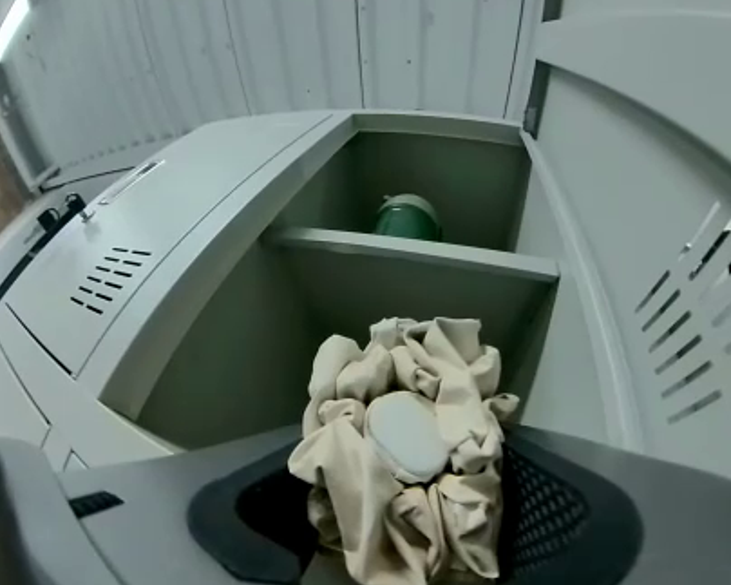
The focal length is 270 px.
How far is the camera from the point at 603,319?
0.106m

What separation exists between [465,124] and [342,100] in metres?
1.293

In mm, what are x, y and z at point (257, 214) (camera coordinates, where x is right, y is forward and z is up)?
(-93, 227, 65)

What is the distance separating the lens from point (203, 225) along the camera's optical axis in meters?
0.196

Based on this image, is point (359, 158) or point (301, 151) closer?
point (301, 151)

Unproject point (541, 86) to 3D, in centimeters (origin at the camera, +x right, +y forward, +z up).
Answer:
(19.9, 23.3, 24.9)

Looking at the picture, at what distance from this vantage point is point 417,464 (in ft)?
0.267

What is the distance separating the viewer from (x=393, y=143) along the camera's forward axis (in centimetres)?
36.8

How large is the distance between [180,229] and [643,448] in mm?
300

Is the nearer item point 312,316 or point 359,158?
point 312,316

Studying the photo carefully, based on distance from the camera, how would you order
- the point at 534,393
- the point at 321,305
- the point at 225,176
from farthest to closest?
the point at 321,305, the point at 225,176, the point at 534,393

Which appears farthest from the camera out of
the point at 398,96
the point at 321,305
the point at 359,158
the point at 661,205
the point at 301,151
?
the point at 398,96

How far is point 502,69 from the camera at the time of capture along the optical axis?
94.5 centimetres

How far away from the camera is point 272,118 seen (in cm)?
35.9

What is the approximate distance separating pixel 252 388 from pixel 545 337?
0.277 m

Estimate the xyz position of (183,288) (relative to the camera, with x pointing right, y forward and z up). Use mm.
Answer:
(-120, 170, 2)

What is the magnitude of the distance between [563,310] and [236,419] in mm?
296

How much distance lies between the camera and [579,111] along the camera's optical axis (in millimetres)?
147

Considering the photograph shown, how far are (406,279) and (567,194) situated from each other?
0.527 feet

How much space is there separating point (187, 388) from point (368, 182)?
1.198 ft

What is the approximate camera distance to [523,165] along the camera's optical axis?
0.319m

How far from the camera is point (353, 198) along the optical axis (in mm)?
425

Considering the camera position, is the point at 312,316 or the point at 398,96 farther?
the point at 398,96
